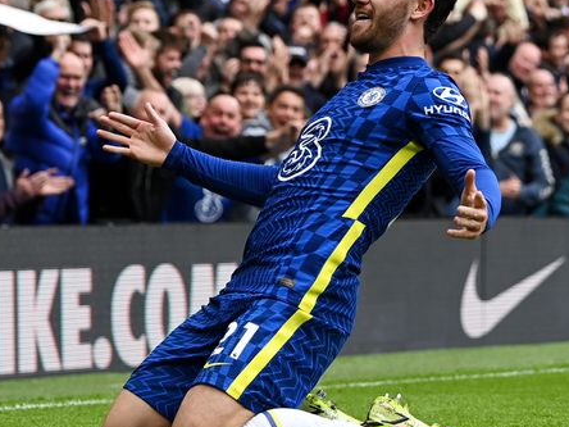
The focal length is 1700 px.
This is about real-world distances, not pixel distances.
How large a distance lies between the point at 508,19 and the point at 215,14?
371 centimetres

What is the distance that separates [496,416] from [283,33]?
25.7ft

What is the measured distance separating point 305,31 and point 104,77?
10.7 feet

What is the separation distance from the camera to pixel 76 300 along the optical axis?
11.6 meters

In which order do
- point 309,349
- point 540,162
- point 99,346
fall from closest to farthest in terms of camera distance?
point 309,349
point 99,346
point 540,162

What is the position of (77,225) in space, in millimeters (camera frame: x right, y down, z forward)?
(-1443, 81, 11822)

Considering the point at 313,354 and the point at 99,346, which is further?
the point at 99,346

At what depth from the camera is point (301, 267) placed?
6.58 meters

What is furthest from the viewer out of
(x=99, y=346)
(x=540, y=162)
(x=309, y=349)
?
(x=540, y=162)

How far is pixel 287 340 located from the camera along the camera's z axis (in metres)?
6.51

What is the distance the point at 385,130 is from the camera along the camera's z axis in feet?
21.8

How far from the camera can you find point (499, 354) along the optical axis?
13.7 meters

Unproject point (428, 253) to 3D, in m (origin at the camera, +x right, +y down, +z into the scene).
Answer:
(1.19, 0.33, 14.08)

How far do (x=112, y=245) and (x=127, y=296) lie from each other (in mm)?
385

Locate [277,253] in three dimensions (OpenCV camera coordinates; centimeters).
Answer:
(-3, 16, 666)

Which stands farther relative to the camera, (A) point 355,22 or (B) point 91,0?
(B) point 91,0

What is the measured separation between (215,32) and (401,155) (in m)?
8.24

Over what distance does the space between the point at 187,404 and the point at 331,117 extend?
1273 millimetres

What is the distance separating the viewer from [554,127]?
1541 centimetres

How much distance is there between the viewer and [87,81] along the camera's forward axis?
42.8ft

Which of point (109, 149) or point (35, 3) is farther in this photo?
point (35, 3)

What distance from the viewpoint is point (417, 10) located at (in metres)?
6.72

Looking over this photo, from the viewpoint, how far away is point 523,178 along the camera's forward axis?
14723 mm
